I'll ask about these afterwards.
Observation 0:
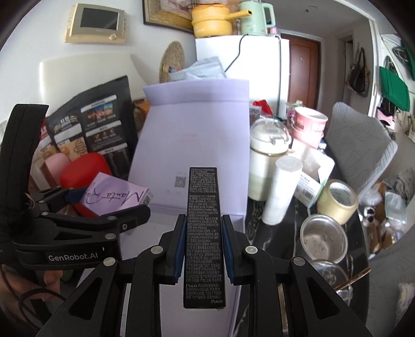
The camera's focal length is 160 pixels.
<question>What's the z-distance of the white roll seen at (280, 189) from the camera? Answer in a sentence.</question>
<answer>It's roughly 9.0 inches from the lens.</answer>
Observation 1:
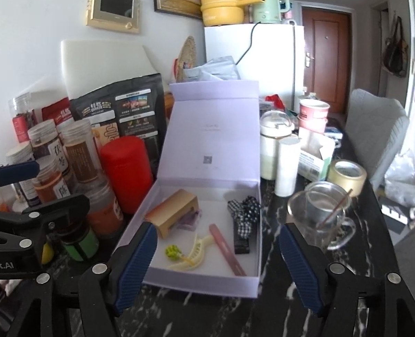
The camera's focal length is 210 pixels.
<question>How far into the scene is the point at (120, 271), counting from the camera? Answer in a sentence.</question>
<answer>Its depth is about 3.0 inches.</answer>
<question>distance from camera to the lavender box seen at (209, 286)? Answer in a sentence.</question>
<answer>I'd estimate 10.6 inches.</answer>
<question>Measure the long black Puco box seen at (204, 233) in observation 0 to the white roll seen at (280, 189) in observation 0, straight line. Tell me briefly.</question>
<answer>Close to 6.9 inches.</answer>
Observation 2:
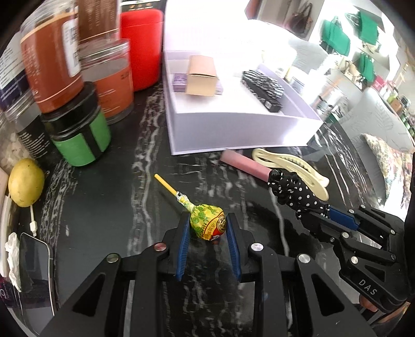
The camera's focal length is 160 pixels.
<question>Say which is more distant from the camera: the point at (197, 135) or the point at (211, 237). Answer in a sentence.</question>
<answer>It would be the point at (197, 135).</answer>
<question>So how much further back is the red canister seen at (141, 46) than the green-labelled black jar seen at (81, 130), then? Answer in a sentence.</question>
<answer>My estimate is 2.2 inches.</answer>
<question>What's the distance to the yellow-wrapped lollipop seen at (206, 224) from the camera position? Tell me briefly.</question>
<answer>About 4.1 inches.</answer>
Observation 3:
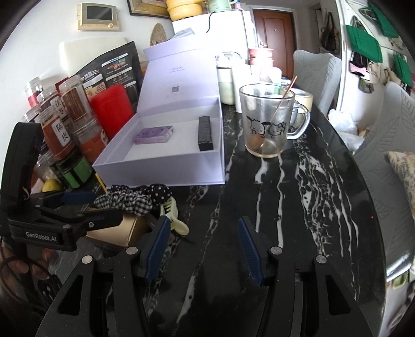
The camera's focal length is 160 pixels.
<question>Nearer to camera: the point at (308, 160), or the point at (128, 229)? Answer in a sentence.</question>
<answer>The point at (128, 229) sits closer.</answer>
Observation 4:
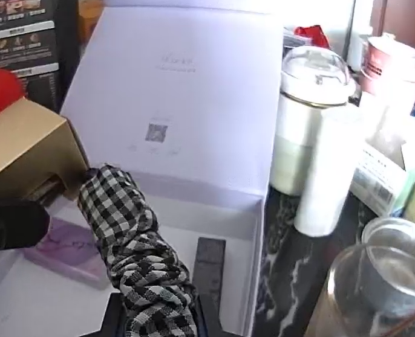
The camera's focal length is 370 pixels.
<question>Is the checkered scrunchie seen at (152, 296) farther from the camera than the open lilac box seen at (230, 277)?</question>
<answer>Nope.</answer>
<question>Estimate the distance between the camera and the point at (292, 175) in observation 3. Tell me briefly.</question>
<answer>Depth: 8.6 inches.</answer>
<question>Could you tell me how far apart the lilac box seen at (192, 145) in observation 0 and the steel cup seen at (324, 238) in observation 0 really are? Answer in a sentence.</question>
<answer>I'd say 12.1 inches.</answer>
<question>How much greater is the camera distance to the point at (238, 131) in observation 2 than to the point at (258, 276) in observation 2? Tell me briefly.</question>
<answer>Approximately 4.4 inches.</answer>
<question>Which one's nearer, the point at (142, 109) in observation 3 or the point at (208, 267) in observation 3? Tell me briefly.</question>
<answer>The point at (208, 267) in observation 3, I think.</answer>
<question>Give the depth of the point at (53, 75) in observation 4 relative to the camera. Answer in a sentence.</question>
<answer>The point at (53, 75) in observation 4 sits about 15.0 inches away.</answer>
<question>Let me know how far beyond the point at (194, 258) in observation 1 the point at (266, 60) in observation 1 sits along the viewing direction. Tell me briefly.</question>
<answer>23.1 inches farther.</answer>
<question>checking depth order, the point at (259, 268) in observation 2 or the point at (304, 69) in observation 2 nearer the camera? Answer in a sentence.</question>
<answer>The point at (259, 268) in observation 2 is closer to the camera.</answer>
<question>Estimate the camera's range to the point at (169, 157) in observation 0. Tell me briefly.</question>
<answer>Roughly 11.1 inches.</answer>
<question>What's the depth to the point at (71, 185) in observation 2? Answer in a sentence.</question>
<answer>The camera is 5.3 inches from the point at (71, 185) in observation 2.</answer>
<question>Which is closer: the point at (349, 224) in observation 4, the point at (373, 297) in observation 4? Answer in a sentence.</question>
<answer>The point at (373, 297) in observation 4 is nearer the lens.</answer>
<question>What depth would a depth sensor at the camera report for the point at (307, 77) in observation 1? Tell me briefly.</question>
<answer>Estimated at 126.8 inches.</answer>
